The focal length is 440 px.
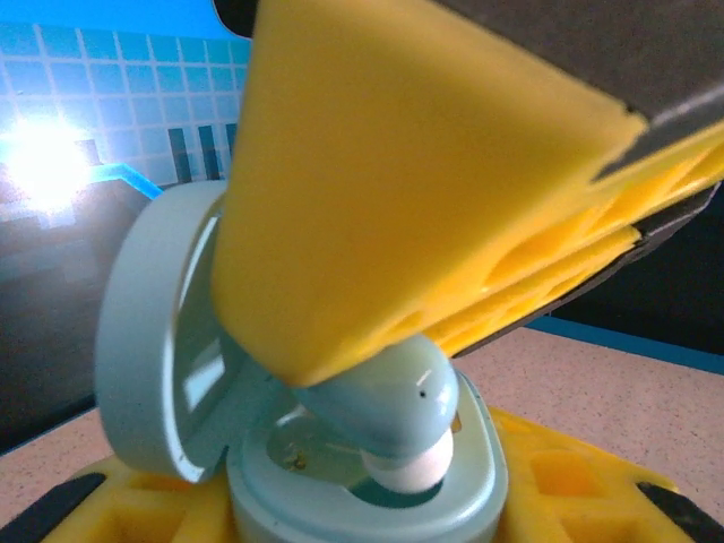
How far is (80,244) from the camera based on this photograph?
0.49 meters

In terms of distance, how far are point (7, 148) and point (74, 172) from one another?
6.0 cm

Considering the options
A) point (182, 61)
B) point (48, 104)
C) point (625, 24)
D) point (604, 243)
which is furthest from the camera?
point (182, 61)

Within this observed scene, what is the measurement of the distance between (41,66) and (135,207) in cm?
16.6

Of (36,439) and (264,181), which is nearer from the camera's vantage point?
(264,181)

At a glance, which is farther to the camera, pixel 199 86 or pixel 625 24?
pixel 199 86

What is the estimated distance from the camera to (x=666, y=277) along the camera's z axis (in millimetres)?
555

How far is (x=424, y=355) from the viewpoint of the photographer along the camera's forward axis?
1.86 inches

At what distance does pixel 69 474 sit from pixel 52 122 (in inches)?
13.76

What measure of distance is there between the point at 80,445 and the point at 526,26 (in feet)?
1.79

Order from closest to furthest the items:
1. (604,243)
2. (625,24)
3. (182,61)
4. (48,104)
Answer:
1. (625,24)
2. (604,243)
3. (48,104)
4. (182,61)

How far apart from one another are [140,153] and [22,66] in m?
0.13

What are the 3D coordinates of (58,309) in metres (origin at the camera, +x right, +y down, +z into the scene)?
(-0.336, 0.043, 0.482)

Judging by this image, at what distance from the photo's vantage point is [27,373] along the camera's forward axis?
18.45 inches

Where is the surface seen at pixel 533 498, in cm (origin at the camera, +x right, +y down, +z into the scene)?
(2.1, 2.8, 5.3)

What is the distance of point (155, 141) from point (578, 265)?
0.57 meters

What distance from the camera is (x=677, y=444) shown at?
0.40 m

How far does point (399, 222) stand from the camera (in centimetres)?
3.3

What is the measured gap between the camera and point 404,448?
4.5cm

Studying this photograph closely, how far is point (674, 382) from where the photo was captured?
48.5 centimetres

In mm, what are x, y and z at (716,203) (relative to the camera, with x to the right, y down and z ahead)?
(410, -78, 503)

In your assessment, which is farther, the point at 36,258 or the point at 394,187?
the point at 36,258

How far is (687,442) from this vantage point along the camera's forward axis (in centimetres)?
40.1
